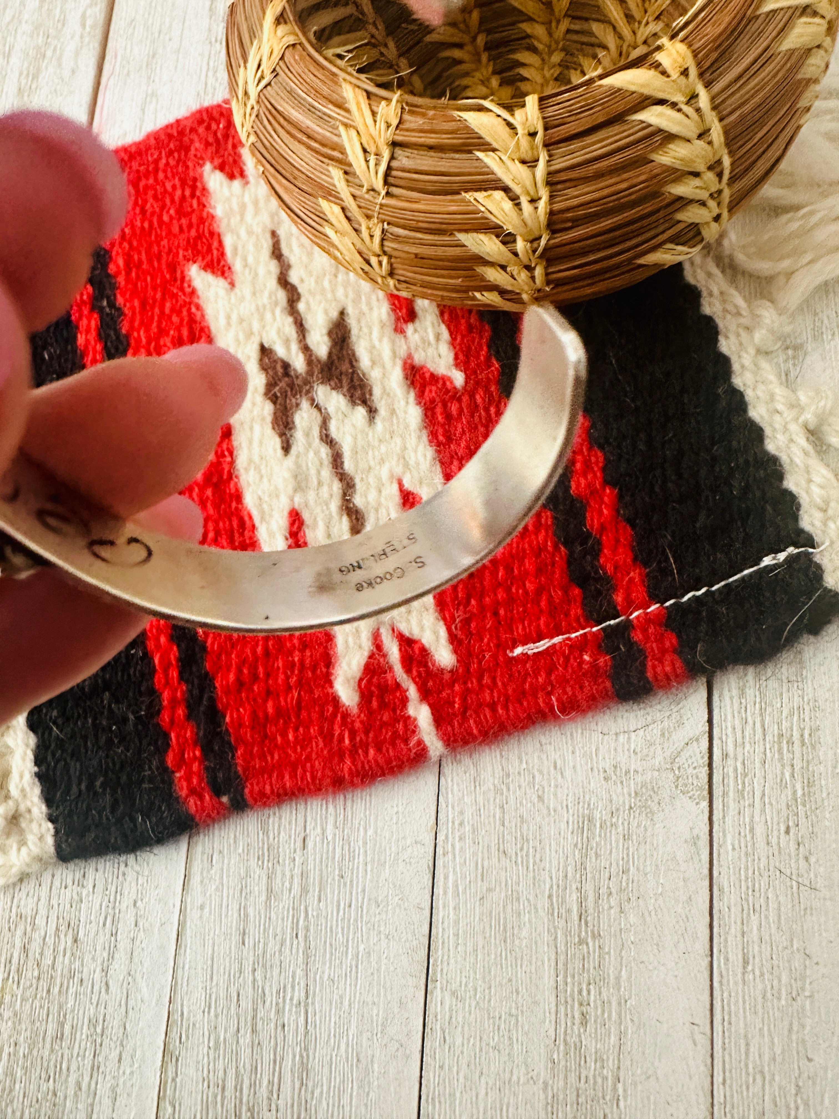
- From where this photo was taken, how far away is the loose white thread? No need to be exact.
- 35 centimeters
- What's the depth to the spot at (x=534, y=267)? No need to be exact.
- 33 centimeters
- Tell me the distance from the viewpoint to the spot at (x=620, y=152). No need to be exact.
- 31 centimeters
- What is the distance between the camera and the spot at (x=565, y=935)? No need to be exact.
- 34 centimeters
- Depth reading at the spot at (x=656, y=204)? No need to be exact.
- 32 centimeters
